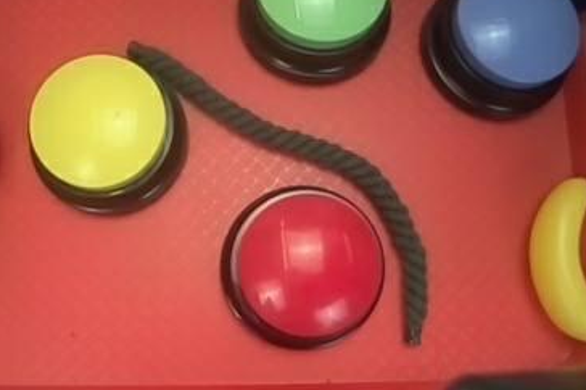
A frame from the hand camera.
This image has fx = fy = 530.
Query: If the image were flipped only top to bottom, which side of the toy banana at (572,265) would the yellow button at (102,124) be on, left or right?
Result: left
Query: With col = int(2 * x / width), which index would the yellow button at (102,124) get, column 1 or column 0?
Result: column 0
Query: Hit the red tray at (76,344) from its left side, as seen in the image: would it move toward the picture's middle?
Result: yes
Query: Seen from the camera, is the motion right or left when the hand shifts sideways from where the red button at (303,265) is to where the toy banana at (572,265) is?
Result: right
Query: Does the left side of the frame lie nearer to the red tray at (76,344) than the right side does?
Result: yes
